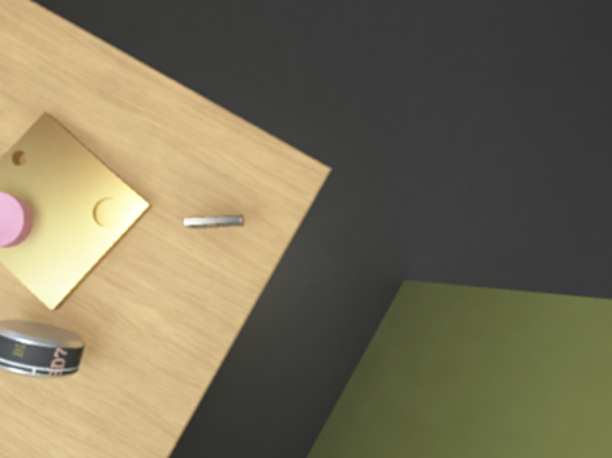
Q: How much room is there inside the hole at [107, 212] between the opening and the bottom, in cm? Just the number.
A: 1
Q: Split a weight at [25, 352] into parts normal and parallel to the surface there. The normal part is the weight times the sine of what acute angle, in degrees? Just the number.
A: 81
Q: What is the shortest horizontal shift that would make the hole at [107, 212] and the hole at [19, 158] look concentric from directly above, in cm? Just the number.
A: 11
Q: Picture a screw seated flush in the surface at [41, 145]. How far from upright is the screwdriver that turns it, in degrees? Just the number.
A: 0
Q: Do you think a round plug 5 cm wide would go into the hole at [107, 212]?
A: no
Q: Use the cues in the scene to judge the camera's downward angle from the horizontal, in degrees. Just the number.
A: 85
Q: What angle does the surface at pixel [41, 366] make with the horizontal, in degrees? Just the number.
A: 30
